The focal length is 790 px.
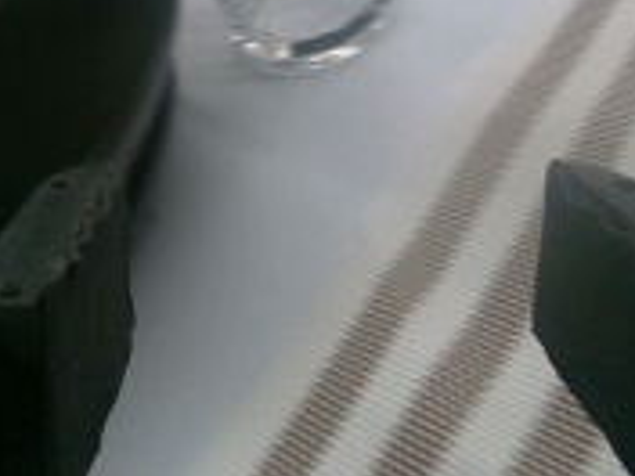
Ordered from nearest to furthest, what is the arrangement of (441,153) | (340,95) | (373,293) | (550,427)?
1. (550,427)
2. (373,293)
3. (441,153)
4. (340,95)

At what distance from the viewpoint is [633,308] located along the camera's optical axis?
0.083m

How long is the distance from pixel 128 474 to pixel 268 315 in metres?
0.048

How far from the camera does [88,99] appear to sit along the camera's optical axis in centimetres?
25.1

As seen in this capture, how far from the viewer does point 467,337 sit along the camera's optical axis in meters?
0.173

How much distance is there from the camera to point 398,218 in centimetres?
19.9

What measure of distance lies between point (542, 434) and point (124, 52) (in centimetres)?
16.9

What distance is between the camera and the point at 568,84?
0.688ft

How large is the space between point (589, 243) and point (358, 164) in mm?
130

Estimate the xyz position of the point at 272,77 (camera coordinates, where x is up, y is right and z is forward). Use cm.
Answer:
(5.3, -1.5, 25.5)

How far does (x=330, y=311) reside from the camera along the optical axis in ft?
0.615

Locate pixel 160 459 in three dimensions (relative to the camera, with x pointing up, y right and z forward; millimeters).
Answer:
(-49, -35, 178)

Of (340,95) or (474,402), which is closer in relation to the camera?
(474,402)

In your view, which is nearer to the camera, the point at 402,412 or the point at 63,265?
the point at 63,265

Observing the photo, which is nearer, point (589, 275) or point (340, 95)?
point (589, 275)

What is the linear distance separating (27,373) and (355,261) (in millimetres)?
130

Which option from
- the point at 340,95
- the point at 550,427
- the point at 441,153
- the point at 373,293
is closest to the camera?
the point at 550,427

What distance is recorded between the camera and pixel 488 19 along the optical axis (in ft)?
0.783

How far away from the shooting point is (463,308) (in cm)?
17.7

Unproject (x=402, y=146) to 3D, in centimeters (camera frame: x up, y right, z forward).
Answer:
(2.6, 2.3, 21.6)

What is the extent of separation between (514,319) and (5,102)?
192mm

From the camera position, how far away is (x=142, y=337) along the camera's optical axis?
0.666 feet

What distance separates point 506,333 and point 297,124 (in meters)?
0.096
